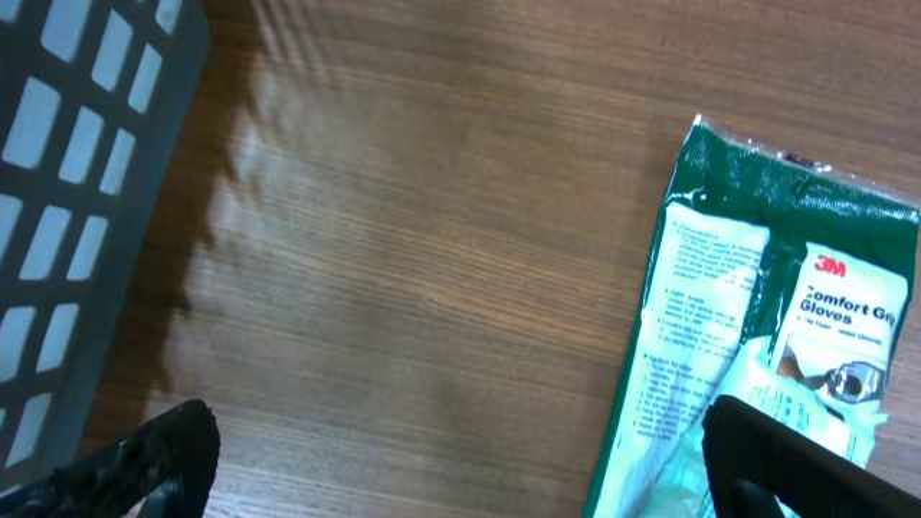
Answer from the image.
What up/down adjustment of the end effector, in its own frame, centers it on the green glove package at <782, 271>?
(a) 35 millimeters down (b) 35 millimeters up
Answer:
(a)
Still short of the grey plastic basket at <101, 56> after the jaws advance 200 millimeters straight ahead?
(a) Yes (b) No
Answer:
(b)
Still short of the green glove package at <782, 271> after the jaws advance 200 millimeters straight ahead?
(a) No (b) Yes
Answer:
(a)
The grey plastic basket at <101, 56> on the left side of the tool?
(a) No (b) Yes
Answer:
(b)
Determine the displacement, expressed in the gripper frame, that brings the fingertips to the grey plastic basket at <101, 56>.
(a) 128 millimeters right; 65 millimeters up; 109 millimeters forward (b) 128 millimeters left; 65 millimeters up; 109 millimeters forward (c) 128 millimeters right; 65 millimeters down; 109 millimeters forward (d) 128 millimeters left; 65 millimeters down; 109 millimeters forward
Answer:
(b)
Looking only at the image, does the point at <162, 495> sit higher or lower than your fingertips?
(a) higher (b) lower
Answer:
(b)
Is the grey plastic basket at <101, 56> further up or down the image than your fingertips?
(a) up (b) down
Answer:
(a)
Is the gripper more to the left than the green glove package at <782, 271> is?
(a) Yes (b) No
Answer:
(a)
